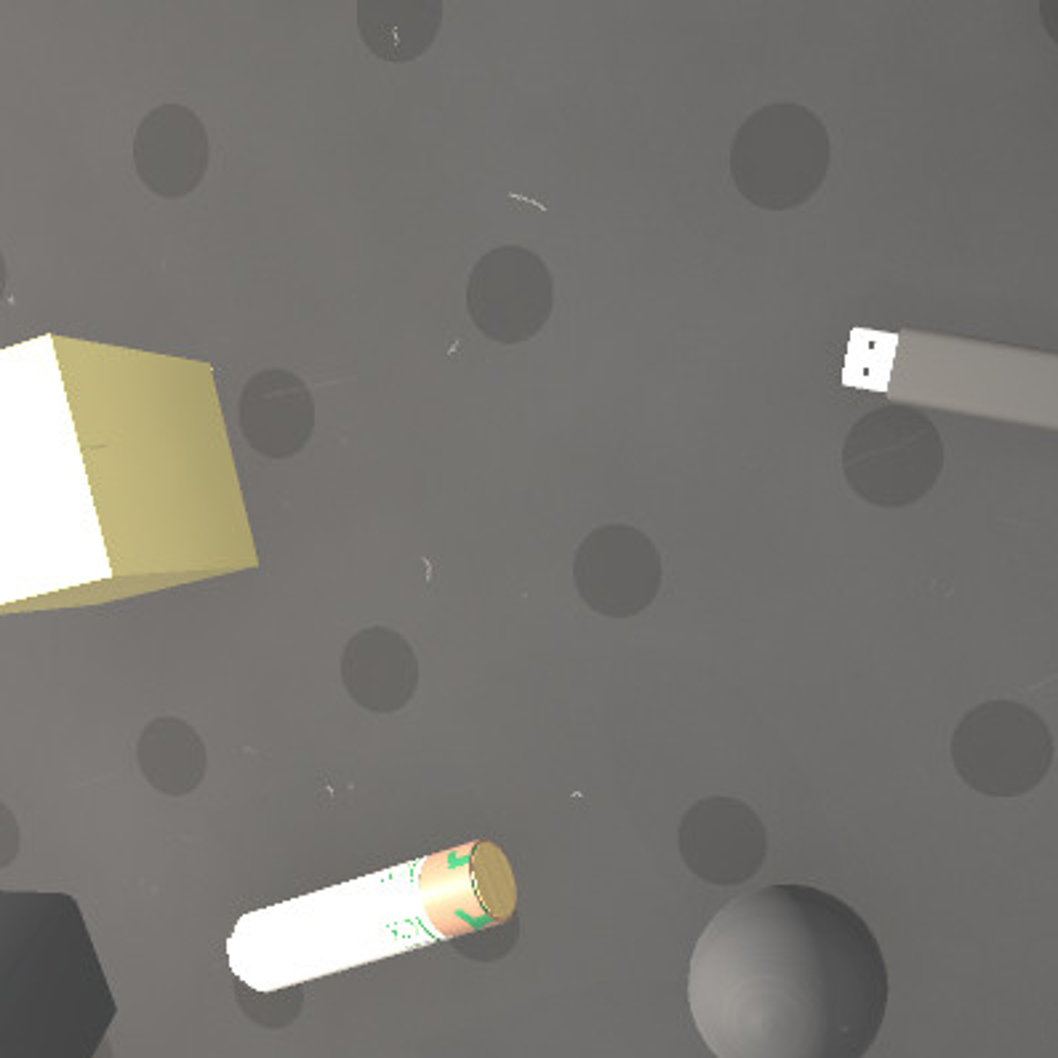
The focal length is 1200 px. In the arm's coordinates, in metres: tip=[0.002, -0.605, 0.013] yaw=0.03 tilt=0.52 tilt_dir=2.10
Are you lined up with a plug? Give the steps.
Plug: at (1008, 382)
Spot straight below the gripper: (764, 794)
Offset right in the image ≈ 0.033 m
Offset up in the image ≈ 0.063 m
Image right, in the arm's axes = (cos(yaw), sin(yaw)) = (cos(0.03), sin(0.03)) = (1.000, 0.030)
Image up, in the arm's axes = (-sin(yaw), cos(yaw)) = (-0.030, 1.000)
Move = offset right × image right + offset up × image up = 0.033 × (1.000, 0.030) + 0.063 × (-0.030, 1.000) = (0.031, 0.064) m
Goal = tip + move = (0.002, -0.605) + (0.031, 0.064) = (0.033, -0.541) m
Distance to move = √(0.031² + 0.064²) = 0.071 m
Lined up (within 0.02 m)? 0.071 ≥ 0.02, so no
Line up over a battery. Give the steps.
Battery: at (374, 918)
Spot straight below the gripper: (764, 794)
Offset right in the image ≈ -0.061 m
Offset up in the image ≈ -0.025 m
Image right, in the arm's axes = (cos(yaw), sin(yaw)) = (cos(0.03), sin(0.03)) = (1.000, 0.030)
Image up, in the arm's axes = (-sin(yaw), cos(yaw)) = (-0.030, 1.000)
Move = offset right × image right + offset up × image up = -0.061 × (1.000, 0.030) + (-0.025) × (-0.030, 1.000) = (-0.060, -0.027) m
Goal = tip + move = (0.002, -0.605) + (-0.060, -0.027) = (-0.058, -0.632) m
Distance to move = √((-0.060)² + (-0.027)²) = 0.066 m
Already lined up (within 0.02 m)? 0.066 ≥ 0.02, so no
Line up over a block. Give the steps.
Block: at (89, 478)
Spot straight below the gripper: (764, 794)
Offset right in the image ≈ -0.096 m
Offset up in the image ≈ 0.045 m
Image right, in the arm's axes = (cos(yaw), sin(yaw)) = (cos(0.03), sin(0.03)) = (1.000, 0.030)
Image up, in the arm's axes = (-sin(yaw), cos(yaw)) = (-0.030, 1.000)
Move = offset right × image right + offset up × image up = -0.096 × (1.000, 0.030) + 0.045 × (-0.030, 1.000) = (-0.097, 0.042) m
Goal = tip + move = (0.002, -0.605) + (-0.097, 0.042) = (-0.095, -0.563) m
Distance to move = √((-0.097)² + 0.042²) = 0.106 m
Already lined up (within 0.02 m)? 0.106 ≥ 0.02, so no
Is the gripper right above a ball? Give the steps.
Ball: at (787, 987)
Spot straight below the gripper: (764, 794)
Offset right in the image ≈ 0.010 m
Offset up in the image ≈ -0.020 m
Image right, in the arm's axes = (cos(yaw), sin(yaw)) = (cos(0.03), sin(0.03)) = (1.000, 0.030)
Image up, in the arm's axes = (-sin(yaw), cos(yaw)) = (-0.030, 1.000)
Move = offset right × image right + offset up × image up = 0.010 × (1.000, 0.030) + (-0.020) × (-0.030, 1.000) = (0.011, -0.020) m
Goal = tip + move = (0.002, -0.605) + (0.011, -0.020) = (0.013, -0.625) m
Distance to move = √(0.011² + (-0.020)²) = 0.023 m
Lined up (within 0.02 m)? 0.023 ≥ 0.02, so no
